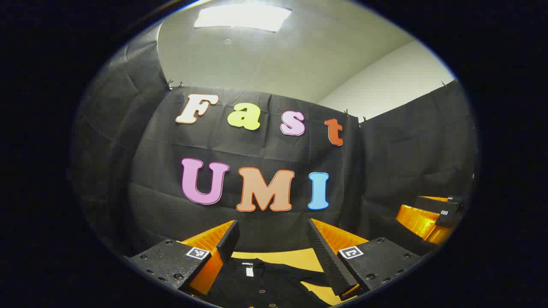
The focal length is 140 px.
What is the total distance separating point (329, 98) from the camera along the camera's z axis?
2.057 meters

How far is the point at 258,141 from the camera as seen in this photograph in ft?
2.755

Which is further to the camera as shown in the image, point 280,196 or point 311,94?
point 311,94

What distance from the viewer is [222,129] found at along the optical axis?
0.820 m

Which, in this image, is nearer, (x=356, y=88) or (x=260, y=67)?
(x=356, y=88)

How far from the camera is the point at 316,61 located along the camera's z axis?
1438 mm

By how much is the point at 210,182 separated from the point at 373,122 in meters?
1.176

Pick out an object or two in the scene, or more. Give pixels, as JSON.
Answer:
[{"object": "black garment", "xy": [265, 284]}, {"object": "yellow table", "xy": [295, 259]}]

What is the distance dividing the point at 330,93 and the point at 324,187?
212.0 cm

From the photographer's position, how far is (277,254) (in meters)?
0.606

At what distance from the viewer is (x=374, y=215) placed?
1.964ft

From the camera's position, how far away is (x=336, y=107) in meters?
1.809

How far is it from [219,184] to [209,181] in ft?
0.208

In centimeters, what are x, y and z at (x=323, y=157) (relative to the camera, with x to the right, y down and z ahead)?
(33.3, 1.5, 86.2)

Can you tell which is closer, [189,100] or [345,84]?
[189,100]

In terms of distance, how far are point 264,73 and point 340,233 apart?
2.376m

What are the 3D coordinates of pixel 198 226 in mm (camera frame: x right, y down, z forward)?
(-420, 453, 573)

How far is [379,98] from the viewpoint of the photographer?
981mm
